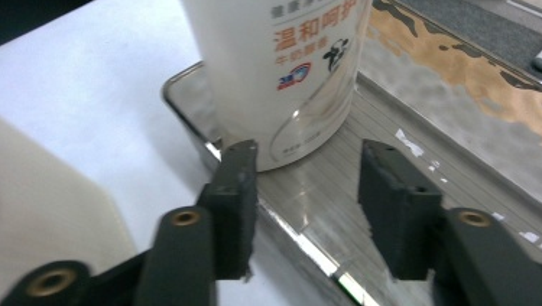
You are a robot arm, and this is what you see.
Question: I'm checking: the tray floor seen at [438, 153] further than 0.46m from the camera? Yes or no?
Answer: No.

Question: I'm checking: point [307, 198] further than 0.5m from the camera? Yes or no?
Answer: No.

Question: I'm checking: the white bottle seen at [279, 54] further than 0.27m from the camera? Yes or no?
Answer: No.

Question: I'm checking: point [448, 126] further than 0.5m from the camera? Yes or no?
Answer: No.

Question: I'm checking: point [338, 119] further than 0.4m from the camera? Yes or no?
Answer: No.

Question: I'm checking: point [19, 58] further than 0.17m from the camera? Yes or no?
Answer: Yes.

